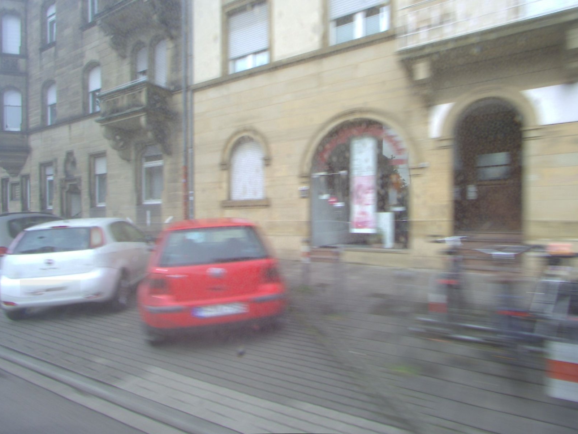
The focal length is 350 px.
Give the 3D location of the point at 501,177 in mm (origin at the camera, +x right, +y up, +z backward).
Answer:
(5818, 1049, -9626)

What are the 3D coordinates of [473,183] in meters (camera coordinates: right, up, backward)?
(5.22, 0.90, -9.97)

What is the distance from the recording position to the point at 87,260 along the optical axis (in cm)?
534

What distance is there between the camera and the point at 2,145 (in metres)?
17.6

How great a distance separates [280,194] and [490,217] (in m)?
5.85

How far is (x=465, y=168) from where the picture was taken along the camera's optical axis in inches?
394

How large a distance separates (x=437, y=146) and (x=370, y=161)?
1.72 meters

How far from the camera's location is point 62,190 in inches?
644

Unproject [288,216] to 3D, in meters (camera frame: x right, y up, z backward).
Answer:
(0.00, 0.02, -9.88)

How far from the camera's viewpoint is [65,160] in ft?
53.1

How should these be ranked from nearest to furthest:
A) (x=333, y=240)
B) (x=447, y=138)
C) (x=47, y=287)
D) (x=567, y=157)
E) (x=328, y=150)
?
(x=47, y=287) < (x=567, y=157) < (x=447, y=138) < (x=328, y=150) < (x=333, y=240)

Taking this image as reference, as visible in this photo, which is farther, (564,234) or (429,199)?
(429,199)

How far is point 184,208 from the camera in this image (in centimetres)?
1192

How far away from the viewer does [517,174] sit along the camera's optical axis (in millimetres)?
9405

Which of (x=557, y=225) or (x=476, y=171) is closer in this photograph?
(x=557, y=225)

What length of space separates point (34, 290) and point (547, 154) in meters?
9.06

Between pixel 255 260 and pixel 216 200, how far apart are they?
7.60m

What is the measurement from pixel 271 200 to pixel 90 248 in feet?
18.0

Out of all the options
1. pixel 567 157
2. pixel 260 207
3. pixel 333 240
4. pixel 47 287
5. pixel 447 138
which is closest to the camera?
pixel 47 287

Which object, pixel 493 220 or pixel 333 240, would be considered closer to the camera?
pixel 493 220

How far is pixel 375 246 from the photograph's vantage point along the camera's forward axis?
29.4 feet

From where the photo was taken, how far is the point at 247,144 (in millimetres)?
10931

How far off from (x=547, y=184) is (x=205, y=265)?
264 inches
